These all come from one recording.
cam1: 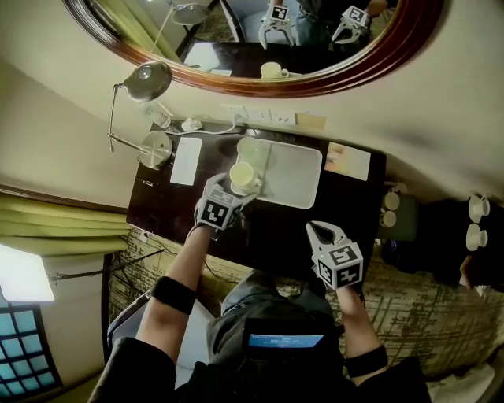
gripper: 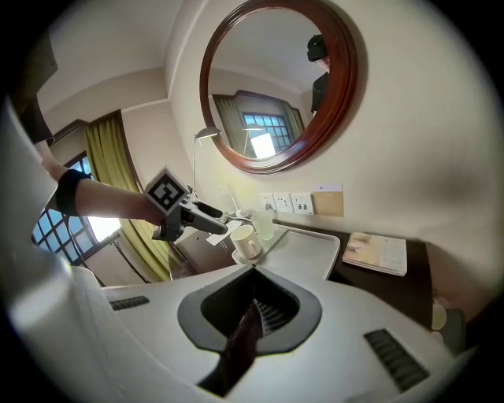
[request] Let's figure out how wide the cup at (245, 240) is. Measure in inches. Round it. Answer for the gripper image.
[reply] 3in
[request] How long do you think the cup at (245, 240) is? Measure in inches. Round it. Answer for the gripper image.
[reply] 5in
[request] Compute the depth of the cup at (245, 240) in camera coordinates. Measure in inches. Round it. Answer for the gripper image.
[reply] 14in
